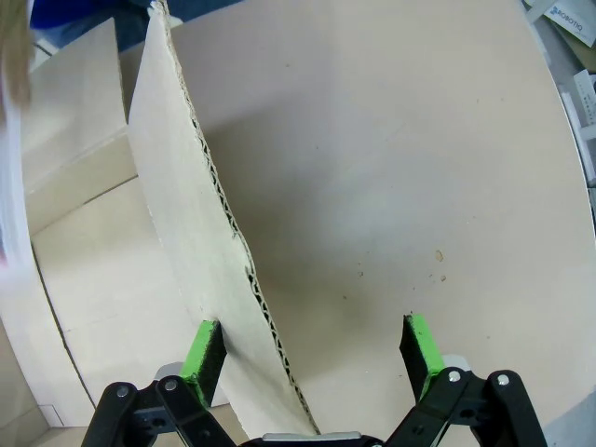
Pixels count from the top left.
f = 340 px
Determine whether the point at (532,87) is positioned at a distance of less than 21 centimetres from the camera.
no

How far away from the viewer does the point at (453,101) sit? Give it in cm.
Estimated at 29.5 centimetres.

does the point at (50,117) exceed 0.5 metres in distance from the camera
no

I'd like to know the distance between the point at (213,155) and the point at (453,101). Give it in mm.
Somewhere around 240 millimetres.

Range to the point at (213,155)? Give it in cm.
Looks like 30.4 centimetres.

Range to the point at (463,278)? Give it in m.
Its depth is about 0.299 metres.

